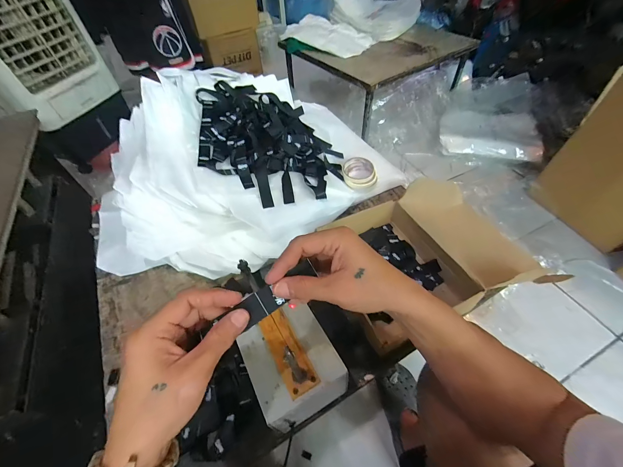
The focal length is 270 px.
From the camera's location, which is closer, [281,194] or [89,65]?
[281,194]

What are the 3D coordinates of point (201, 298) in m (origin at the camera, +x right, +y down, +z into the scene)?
(-0.097, 0.058, 0.238)

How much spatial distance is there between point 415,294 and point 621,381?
42.92 inches

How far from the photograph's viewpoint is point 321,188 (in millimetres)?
640

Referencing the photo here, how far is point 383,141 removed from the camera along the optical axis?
1.397 metres

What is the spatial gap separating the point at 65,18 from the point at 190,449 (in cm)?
152.4

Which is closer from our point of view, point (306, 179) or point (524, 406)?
point (524, 406)

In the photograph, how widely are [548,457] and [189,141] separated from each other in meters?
0.780

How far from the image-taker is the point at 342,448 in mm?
688

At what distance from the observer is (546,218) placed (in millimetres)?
1031

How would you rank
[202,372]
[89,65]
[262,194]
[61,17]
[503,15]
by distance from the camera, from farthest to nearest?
[503,15], [89,65], [61,17], [262,194], [202,372]

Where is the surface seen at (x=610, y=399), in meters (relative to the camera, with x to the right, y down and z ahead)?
(0.926, 0.515, 0.832)

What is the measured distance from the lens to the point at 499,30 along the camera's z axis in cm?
142.7

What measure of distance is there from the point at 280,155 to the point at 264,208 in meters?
0.164

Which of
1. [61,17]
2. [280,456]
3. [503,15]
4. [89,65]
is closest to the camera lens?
[280,456]

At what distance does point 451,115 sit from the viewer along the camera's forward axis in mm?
1571

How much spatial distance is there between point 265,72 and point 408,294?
2473 mm

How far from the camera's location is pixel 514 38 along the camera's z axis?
65.12 inches

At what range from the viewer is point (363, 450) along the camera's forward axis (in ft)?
2.232

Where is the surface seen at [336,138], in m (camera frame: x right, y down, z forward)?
(0.079, -0.295, 0.833)

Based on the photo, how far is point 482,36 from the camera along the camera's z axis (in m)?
1.523

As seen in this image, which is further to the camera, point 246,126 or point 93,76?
point 93,76

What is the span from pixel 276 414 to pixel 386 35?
1799 mm
